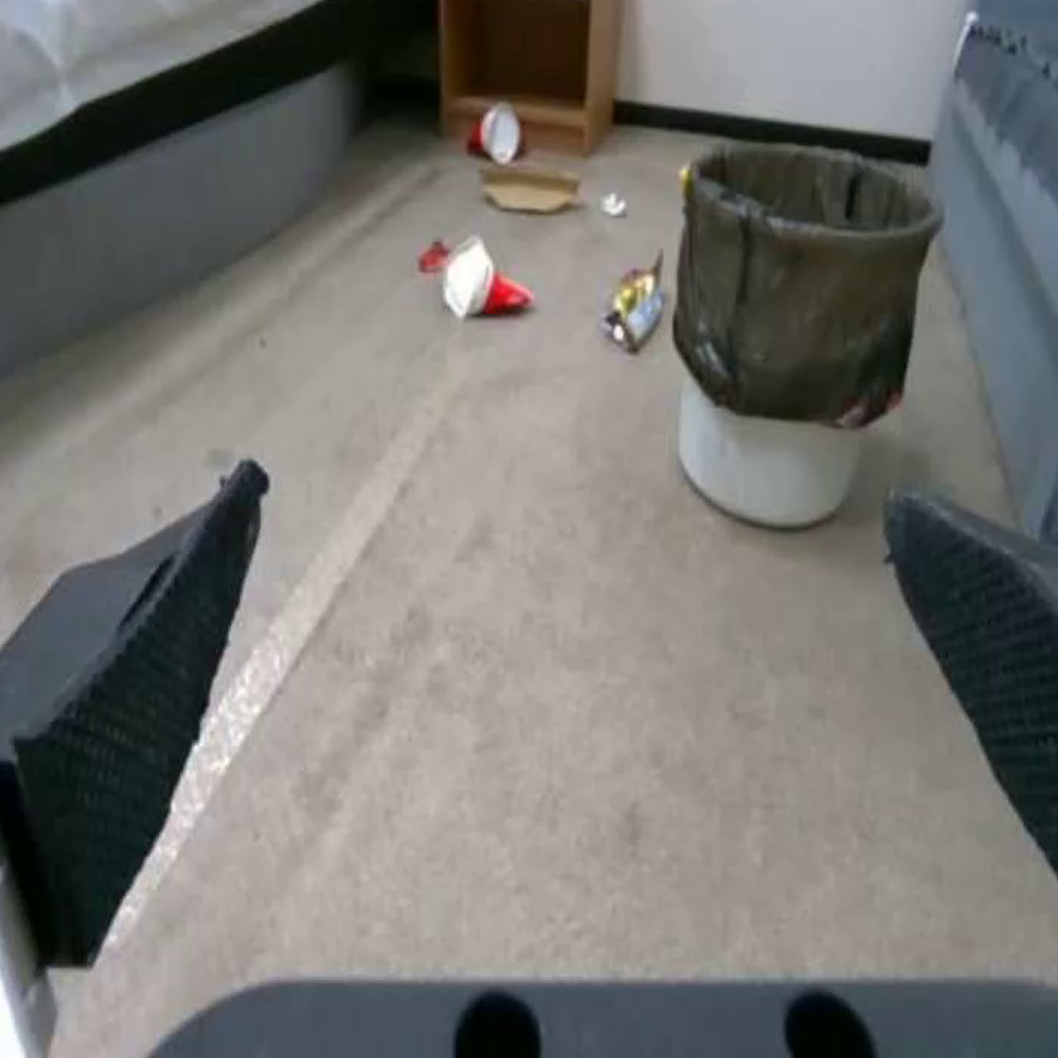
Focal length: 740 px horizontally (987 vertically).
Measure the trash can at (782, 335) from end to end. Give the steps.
True size ≈ 23.9 cm
Opposite edges: (674, 324), (910, 348)
Apparent size = √((910 - 674)² + (348 - 324)²) = 237 px
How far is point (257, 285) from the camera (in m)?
1.226
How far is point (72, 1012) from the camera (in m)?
0.460
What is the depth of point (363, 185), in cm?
159.5
